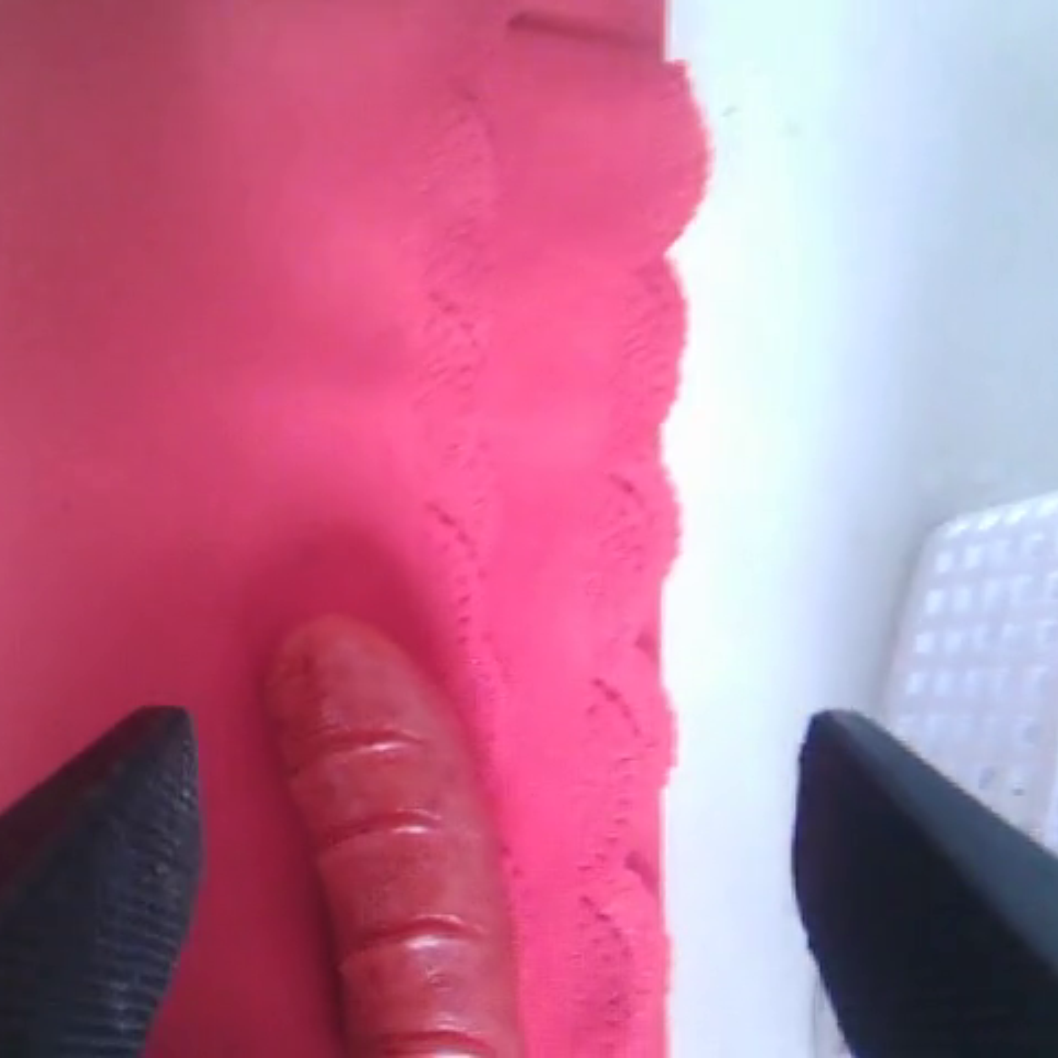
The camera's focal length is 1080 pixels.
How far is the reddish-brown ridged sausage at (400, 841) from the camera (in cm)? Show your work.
True size ≈ 2.8 cm
Edges: (314, 862), (492, 821)
Apparent size = √((492 − 314)² + (862 − 821)²) = 183 px
Distance from the camera = focal length × true size / apparent size = 1080 × 2.8 / 183 = 16.5 cm
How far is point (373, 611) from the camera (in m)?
0.187
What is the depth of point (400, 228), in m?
0.192
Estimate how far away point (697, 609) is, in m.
0.220
